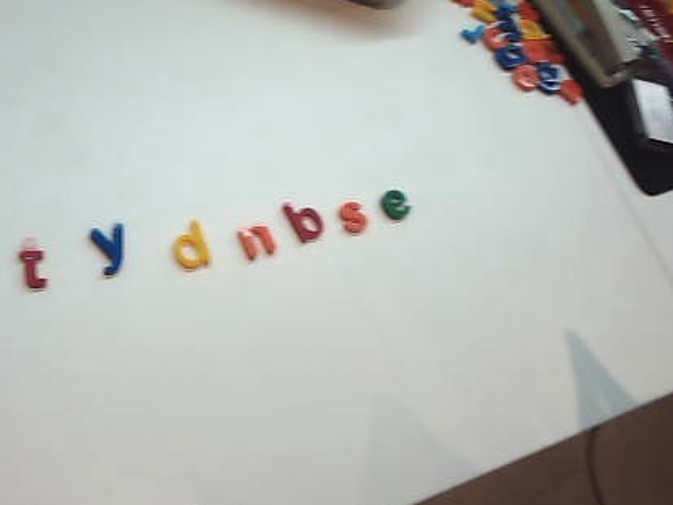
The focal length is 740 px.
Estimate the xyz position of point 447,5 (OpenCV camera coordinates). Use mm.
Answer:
(104, -232, 703)

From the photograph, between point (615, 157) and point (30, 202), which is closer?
point (30, 202)

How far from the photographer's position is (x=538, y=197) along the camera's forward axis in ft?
2.111

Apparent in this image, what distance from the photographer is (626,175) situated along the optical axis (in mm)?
698

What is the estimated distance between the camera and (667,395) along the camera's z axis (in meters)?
0.612

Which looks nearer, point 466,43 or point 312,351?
point 312,351

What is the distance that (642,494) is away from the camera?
1.447 metres

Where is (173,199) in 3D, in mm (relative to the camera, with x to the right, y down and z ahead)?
(-113, -37, 507)

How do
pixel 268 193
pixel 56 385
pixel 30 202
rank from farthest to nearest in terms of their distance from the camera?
pixel 268 193, pixel 30 202, pixel 56 385

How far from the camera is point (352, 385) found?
1.649 ft

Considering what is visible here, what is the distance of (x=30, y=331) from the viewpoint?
0.434 meters

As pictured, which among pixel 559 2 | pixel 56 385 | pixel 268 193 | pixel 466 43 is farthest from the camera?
pixel 559 2

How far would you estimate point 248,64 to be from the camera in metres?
0.583

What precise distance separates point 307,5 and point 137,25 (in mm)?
153

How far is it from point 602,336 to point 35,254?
43.2 cm

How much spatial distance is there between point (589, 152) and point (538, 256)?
138mm

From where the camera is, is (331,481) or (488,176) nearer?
(331,481)

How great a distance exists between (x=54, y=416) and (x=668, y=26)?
0.724 meters

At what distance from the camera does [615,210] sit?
0.672 meters

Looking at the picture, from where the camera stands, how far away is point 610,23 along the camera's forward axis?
710 millimetres

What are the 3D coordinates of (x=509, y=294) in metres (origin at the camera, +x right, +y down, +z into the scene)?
(0.134, 0.032, 0.588)

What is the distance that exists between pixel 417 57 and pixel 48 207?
35.1 cm

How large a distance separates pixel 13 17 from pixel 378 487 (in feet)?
1.354
